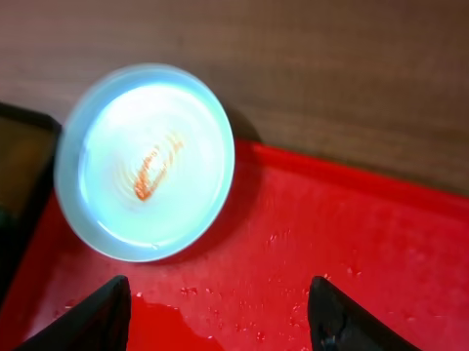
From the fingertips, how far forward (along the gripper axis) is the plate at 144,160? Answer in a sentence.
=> Depth-wise, along the approach, the plate at 144,160 lies in front of the fingers by 8.7 inches.
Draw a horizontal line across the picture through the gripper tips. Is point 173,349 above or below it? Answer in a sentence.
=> In the picture, point 173,349 is below the gripper tips.
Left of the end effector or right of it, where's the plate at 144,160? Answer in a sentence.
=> The lateral correction needed for the plate at 144,160 is to the left.
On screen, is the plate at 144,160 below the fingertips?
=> No.
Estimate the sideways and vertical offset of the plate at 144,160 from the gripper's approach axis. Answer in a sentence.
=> To line the gripper up with the plate at 144,160 in its own frame, it should move 3.0 inches left and 1.9 inches down.
